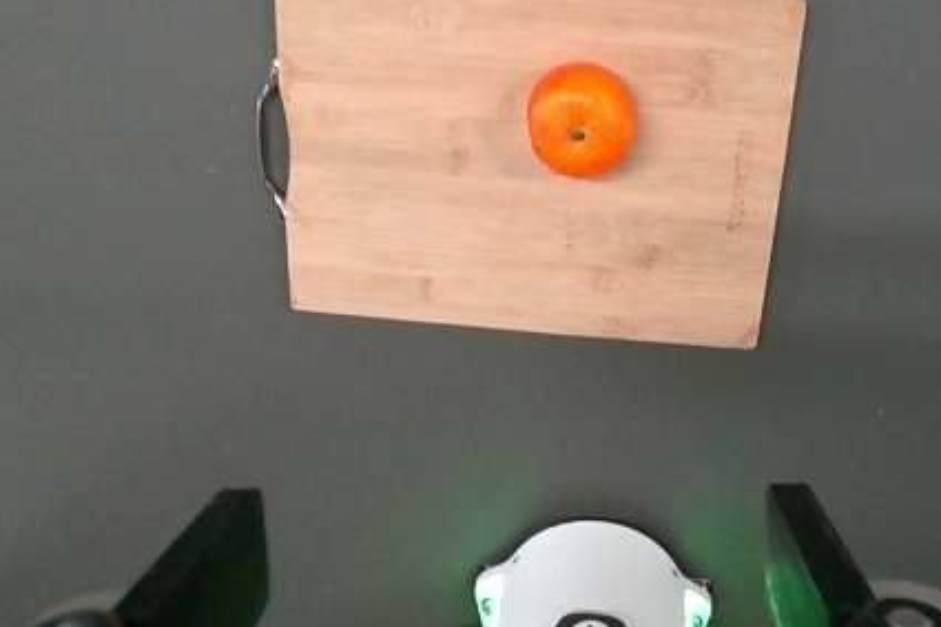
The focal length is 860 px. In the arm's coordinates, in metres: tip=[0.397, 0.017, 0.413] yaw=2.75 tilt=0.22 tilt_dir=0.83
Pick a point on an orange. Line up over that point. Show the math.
Orange: at (578, 103)
Where the gripper would land: (601, 146)
Gap right in the picture ≈ -0.013 m
Gap up in the picture ≈ 0.025 m
Picture right, in the arm's axes = (cos(yaw), sin(yaw)) = (cos(2.75), sin(2.75)) = (-0.924, 0.382)
Picture up, in the arm's axes = (-sin(yaw), cos(yaw)) = (-0.382, -0.924)
Move = gap right · picture right + gap up · picture up = -0.013 · (-0.924, 0.382) + 0.025 · (-0.382, -0.924) = (0.002, -0.028) m
Target = tip + move = (0.397, 0.017) + (0.002, -0.028) = (0.399, -0.011) m
Length of the move = √(0.002² + (-0.028)²) = 0.028 m
Already lined up (within 0.02 m)? 0.028 ≥ 0.02, so no
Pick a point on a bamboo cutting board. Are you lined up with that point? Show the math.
Bamboo cutting board: at (426, 218)
Where the gripper would land: (601, 146)
Gap right in the picture ≈ -0.121 m
Gap up in the picture ≈ -0.061 m
Picture right, in the arm's axes = (cos(yaw), sin(yaw)) = (cos(2.75), sin(2.75)) = (-0.924, 0.382)
Picture up, in the arm's axes = (-sin(yaw), cos(yaw)) = (-0.382, -0.924)
Move = gap right · picture right + gap up · picture up = -0.121 · (-0.924, 0.382) + (-0.061) · (-0.382, -0.924) = (0.135, 0.010) m
Target = tip + move = (0.397, 0.017) + (0.135, 0.010) = (0.532, 0.027) m
Length of the move = √(0.135² + 0.010²) = 0.135 m
Lined up (within 0.02 m)? 0.135 ≥ 0.02, so no
